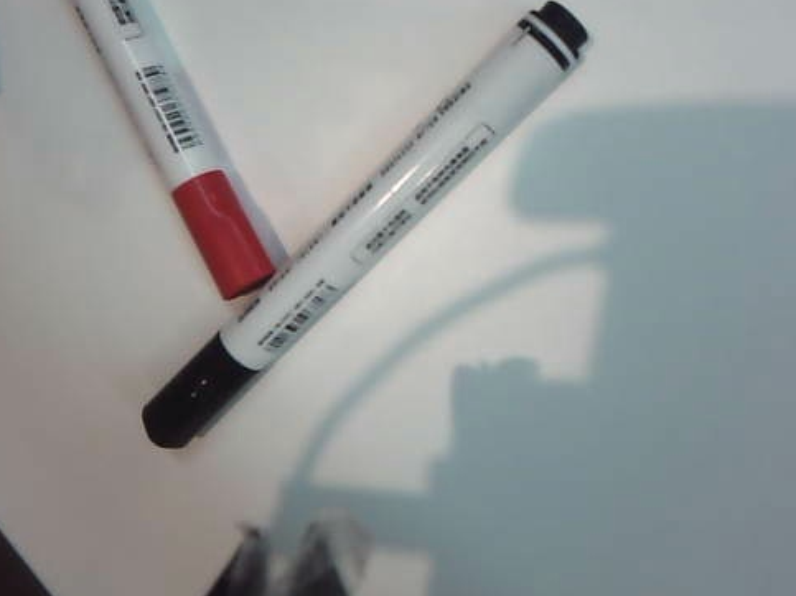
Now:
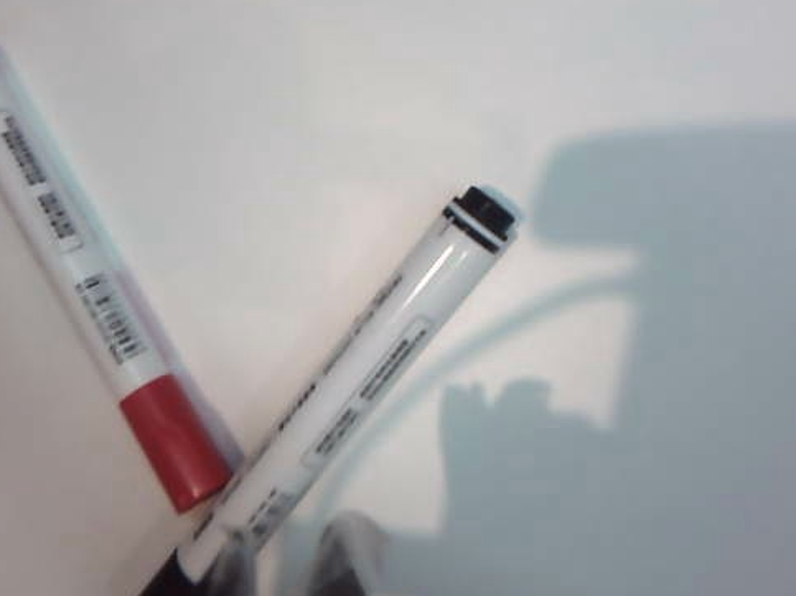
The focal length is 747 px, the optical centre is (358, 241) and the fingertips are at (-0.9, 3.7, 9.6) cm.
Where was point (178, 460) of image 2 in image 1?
[228, 249]
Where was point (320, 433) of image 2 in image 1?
[372, 231]
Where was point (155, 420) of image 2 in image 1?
[208, 210]
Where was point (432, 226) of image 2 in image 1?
[504, 39]
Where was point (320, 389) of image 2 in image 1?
[376, 189]
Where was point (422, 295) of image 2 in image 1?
[488, 104]
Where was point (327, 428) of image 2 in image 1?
[379, 227]
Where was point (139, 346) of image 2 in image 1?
[194, 139]
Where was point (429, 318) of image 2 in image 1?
[492, 128]
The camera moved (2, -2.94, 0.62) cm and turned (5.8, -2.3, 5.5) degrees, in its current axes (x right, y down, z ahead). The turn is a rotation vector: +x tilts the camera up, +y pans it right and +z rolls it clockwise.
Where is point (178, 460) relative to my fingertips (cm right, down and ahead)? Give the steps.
In image 1: (228, 249)
Lens distortion: small
With the camera's turn undone = (228, 249) rotated by (-5.8, 2.3, -5.5) degrees = (263, 336)
Disparity in y = 336 − 460 = -124 px
Pixels from centre = 336 − 241 = 95 px
Depth = (focal length × move down − pixels from centre × move ahead) / disparity = (747 × (-2.94) − 95 × 0.62) / (-124) = (-2196.18 − 58.9) / (-124) = -2255.08 / (-124) = 18.2 cm
Right of the camera = (x − centre x) × depth / focal length = (178 − 358) × 18.2 / 747 = -4.4 cm
Down from the camera = (y − centre y) × depth / focal length = (460 − 241) × 18.2 / 747 = 5.3 cm
From the fingertips = (right, down, depth) − fingertips = (-4.4, 5.3, 18.2) − (-0.9, 3.7, 9.6) = (-3.5, 1.6, 8.6) cm
Between the fingers? no
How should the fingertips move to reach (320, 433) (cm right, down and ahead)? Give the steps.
In image 1: (372, 231)
Lens distortion: small
With the camera's turn undone = (372, 231) rotated by (-5.8, 2.3, -5.5) degrees = (405, 304)
Disparity in y = 304 − 433 = -129 px
Pixels from centre = 304 − 241 = 63 px
Depth = (focal length × move down − pixels from centre × move ahead) / disparity = (747 × (-2.94) − 63 × 0.62) / (-129) = (-2196.18 − 39.06) / (-129) = -2235.24 / (-129) = 17.3 cm
Right of the camera = (x − centre x) × depth / focal length = (320 − 358) × 17.3 / 747 = -0.9 cm
Down from the camera = (y − centre y) × depth / focal length = (433 − 241) × 17.3 / 747 = 4.4 cm
From the fingertips = (right, down, depth) − fingertips = (-0.9, 4.4, 17.3) − (-0.9, 3.7, 9.6) = (0.0, 0.7, 7.7) cm
Between the fingers? no
